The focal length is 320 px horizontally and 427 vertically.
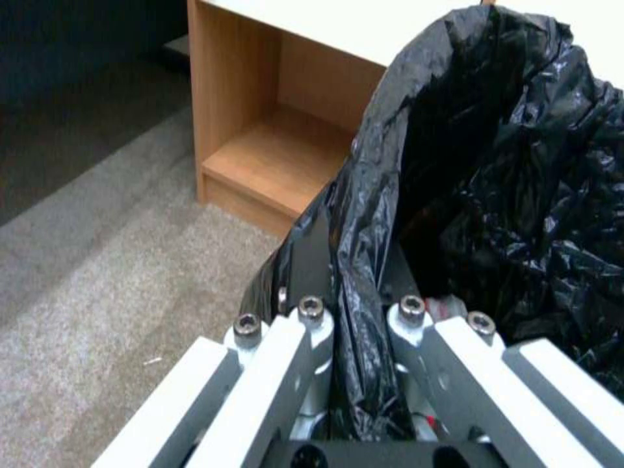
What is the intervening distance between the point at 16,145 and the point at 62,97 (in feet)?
0.61

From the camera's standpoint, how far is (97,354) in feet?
1.31

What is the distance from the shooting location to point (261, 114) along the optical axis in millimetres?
714

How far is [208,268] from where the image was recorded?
506 mm

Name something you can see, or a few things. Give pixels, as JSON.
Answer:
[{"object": "bag", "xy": [364, 260]}]

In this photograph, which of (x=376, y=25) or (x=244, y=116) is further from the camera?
(x=244, y=116)

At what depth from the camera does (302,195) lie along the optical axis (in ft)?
1.82

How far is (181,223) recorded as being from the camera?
1.853 feet

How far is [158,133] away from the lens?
2.411 ft

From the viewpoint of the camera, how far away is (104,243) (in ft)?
1.68

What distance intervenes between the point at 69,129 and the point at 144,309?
1.522 ft

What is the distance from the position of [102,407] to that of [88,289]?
0.15m

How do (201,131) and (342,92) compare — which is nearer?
(201,131)

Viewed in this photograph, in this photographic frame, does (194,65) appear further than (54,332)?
Yes

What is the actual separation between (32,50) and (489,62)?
46.8cm

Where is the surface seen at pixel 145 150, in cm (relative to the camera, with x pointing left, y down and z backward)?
(35.7, -13.7, -68.7)

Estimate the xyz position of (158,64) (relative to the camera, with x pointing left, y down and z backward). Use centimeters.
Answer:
(46.3, -39.3, -96.8)

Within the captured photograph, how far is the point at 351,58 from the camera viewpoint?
2.233 ft
